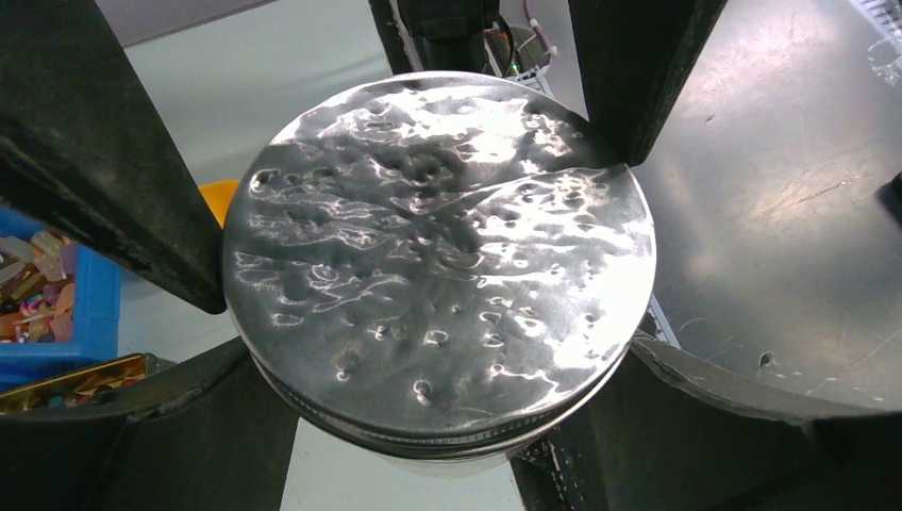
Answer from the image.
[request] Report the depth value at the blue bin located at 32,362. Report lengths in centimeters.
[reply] Close to 35.8 cm.
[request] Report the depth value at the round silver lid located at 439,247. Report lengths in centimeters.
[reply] Close to 8.4 cm.
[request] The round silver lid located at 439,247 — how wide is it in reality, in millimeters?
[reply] Probably around 80 mm.
